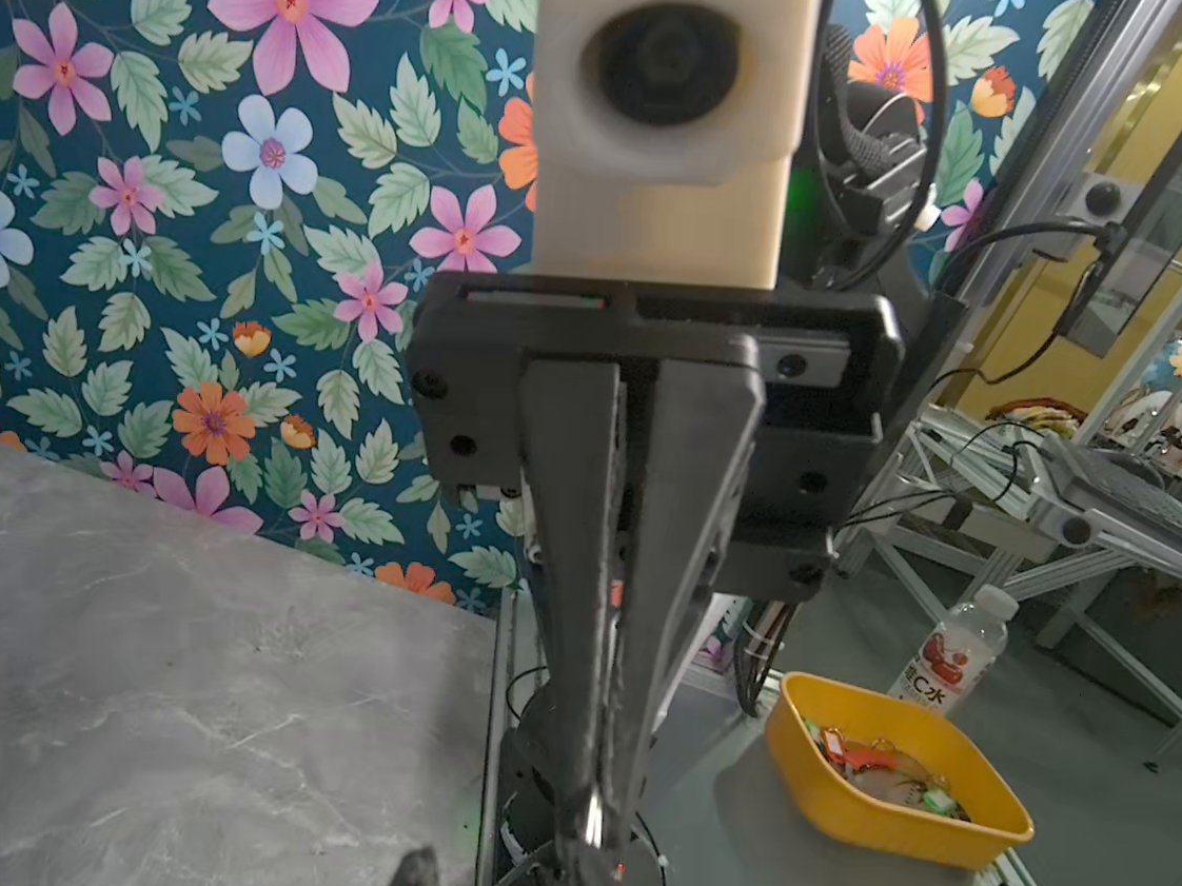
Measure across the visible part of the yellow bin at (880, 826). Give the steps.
Real size ≈ 25.9 cm
Edges: (766, 740), (1029, 817)
Apparent size = √((1029 - 766)² + (817 - 740)²) = 274 px
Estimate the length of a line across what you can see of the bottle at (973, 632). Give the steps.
Real size ≈ 15.3 cm
Edges: (920, 704), (1003, 592)
Apparent size = √((1003 - 920)² + (704 - 592)²) = 139 px
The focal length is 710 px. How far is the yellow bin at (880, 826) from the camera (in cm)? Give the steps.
Distance = focal length × real size / apparent size = 710 × 25.9 / 274 = 67.1 cm
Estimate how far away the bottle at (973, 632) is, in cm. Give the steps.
Distance = focal length × real size / apparent size = 710 × 15.3 / 139 = 78.2 cm
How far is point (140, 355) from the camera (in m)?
0.739
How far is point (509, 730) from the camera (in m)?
0.619
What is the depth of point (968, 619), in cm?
82.2
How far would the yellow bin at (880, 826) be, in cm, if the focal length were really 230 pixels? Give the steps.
Distance = focal length × real size / apparent size = 230 × 25.9 / 274 = 21.7 cm
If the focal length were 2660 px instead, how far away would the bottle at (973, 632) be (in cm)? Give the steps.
Distance = focal length × real size / apparent size = 2660 × 15.3 / 139 = 292.8 cm
